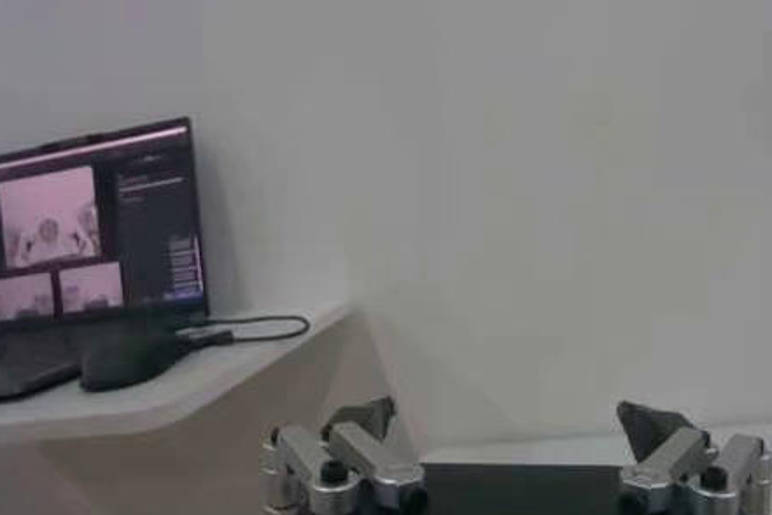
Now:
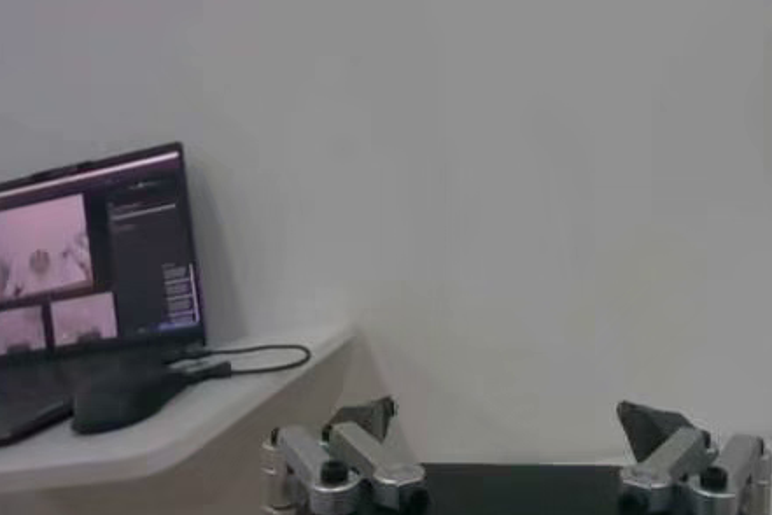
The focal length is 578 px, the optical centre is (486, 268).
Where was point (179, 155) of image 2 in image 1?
[187, 129]
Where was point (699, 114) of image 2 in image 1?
[695, 105]
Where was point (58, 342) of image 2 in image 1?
[66, 308]
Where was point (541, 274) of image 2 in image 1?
[536, 257]
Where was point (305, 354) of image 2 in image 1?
[304, 325]
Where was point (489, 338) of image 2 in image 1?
[483, 318]
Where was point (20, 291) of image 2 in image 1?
[29, 258]
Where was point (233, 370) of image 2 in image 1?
[235, 338]
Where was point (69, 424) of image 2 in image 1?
[77, 382]
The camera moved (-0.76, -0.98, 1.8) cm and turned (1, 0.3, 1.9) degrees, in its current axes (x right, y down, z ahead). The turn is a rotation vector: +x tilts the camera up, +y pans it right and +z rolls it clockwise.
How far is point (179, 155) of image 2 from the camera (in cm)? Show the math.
Same point in image 1: (187, 129)
Lens distortion: small
With the camera's turn undone = (187, 129) rotated by (-1, -0.3, -1.9) degrees = (180, 149)
Shift in y = 149 − 155 = -6 px, too small to triangulate
Estimated depth ≈ 69.7 cm
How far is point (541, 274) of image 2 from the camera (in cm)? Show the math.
Same point in image 1: (536, 257)
Lens distortion: small
With the camera's turn undone = (536, 257) rotated by (-1, -0.3, -1.9) degrees = (533, 265)
Shift in y = 265 − 274 = -9 px, too small to triangulate
Estimated depth ≈ 66.3 cm
